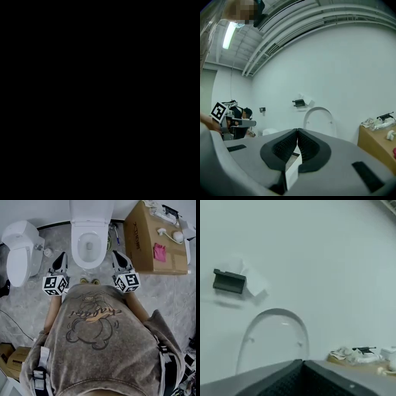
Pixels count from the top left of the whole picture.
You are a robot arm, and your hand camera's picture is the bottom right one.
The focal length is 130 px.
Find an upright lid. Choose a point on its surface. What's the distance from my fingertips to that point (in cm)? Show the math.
Where the fingertips would meet: pixel (312, 358), depth ≈ 11.0 cm
Upright lid: pixel (273, 338), depth ≈ 65.1 cm
Ahead = object depth - fingertip depth = 65.1 - 11.0 = 54.1 cm
Right of the fingertips ≈ -16.2 cm
Down from the fingertips ≈ 15.6 cm
Distance = sqrt(ahead^2 + right^2 + down^2) = sqrt(54.1^2 + (-16.2)^2 + 15.6^2) = 58.6 cm
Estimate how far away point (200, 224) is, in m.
0.614
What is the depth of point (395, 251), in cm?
161.9
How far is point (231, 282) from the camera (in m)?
0.665
